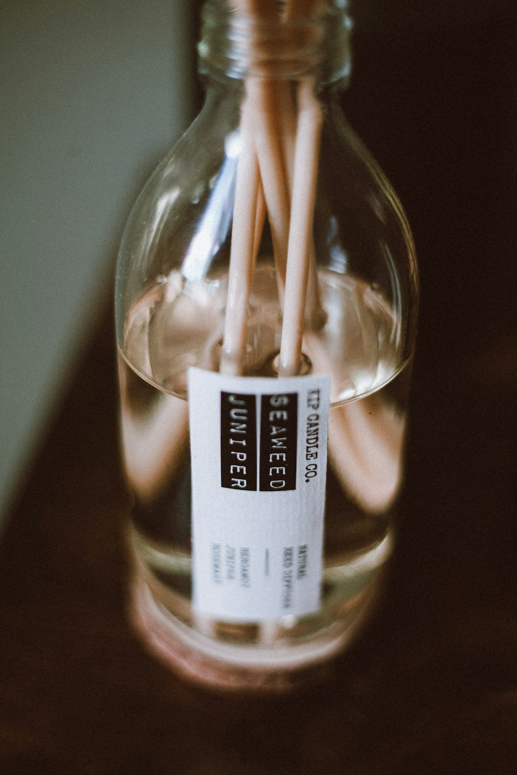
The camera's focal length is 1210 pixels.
[request] How wide is the label tag at (258, 493), so I know how far to open the claw? I need it in centimetres. Tell me briefly.
[reply] A gripper closing on the label tag at (258, 493) needs an opening of about 2.7 cm.
